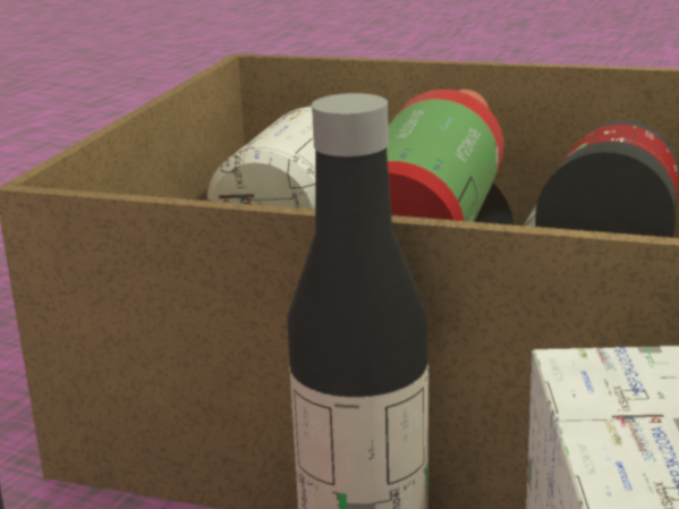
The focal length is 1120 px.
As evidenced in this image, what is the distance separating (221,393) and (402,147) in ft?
0.503

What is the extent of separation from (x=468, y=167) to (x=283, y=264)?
0.400ft

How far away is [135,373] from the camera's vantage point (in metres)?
0.570

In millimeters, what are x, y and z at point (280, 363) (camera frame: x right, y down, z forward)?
(-28, 52, 540)

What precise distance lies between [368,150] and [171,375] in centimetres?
18.8

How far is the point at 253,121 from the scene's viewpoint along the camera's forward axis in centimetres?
82.3

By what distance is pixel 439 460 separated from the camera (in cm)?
53.2

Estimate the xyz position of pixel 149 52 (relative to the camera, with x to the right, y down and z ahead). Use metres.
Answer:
(-0.275, -0.292, 1.623)

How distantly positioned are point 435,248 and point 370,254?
0.160ft

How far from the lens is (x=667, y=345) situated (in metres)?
0.474

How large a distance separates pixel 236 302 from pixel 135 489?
138 millimetres

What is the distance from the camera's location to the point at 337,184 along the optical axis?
1.455 ft

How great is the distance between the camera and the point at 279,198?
0.680 metres

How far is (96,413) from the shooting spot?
58.9 centimetres

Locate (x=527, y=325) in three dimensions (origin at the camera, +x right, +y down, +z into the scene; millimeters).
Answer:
(82, 31, 491)

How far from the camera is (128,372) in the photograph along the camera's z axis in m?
0.572

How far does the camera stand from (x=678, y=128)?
28.71 inches

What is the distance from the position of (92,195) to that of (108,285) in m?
0.046
